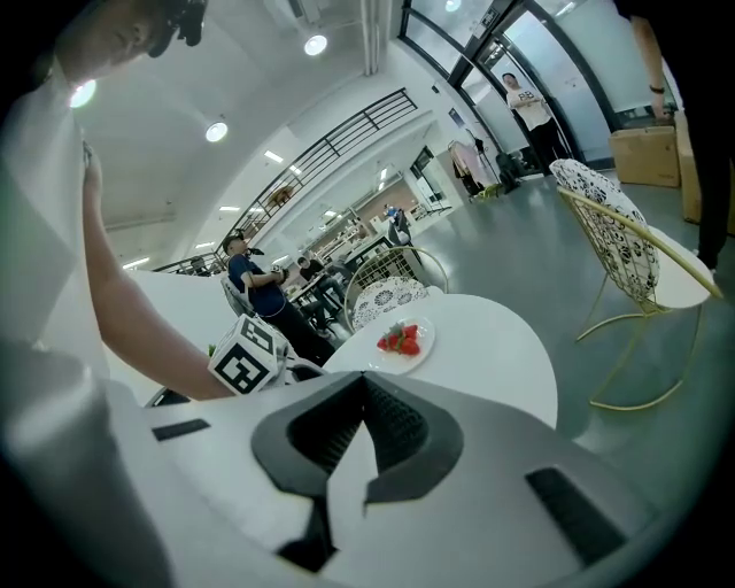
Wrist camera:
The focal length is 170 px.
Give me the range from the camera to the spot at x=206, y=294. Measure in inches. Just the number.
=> 101.8
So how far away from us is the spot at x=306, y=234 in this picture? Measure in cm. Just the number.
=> 502.1
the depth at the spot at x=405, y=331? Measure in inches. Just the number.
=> 12.7
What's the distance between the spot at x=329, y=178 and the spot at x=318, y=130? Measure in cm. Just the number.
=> 143.6
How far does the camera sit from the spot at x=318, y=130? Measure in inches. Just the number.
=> 137.3
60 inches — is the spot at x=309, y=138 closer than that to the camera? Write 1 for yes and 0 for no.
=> 0
